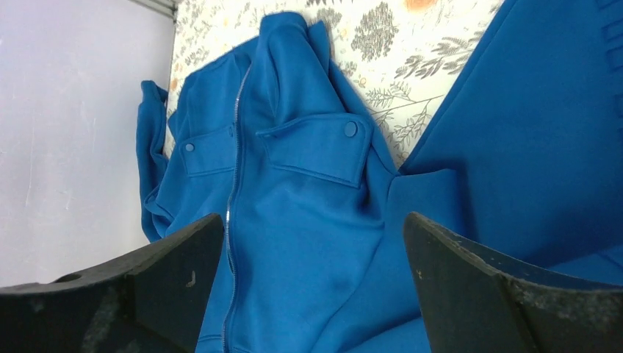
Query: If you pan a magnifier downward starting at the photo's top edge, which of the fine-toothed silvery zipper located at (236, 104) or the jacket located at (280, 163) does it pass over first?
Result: the fine-toothed silvery zipper
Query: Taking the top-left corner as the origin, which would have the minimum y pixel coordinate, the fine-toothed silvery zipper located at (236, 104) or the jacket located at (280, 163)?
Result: the fine-toothed silvery zipper
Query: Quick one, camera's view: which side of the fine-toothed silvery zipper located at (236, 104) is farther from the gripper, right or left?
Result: left
